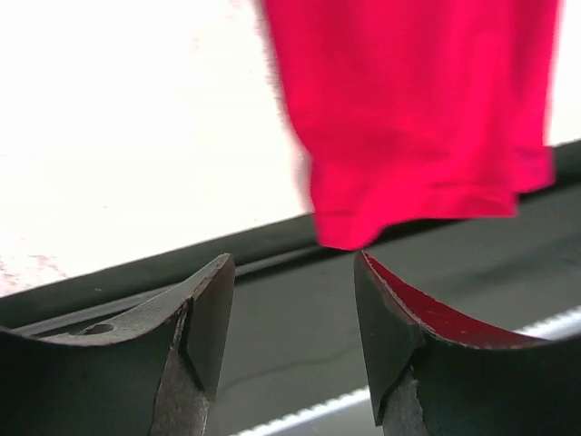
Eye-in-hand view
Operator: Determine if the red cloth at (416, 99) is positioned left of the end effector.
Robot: No
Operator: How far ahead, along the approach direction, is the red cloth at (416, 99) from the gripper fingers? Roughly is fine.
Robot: 4 inches
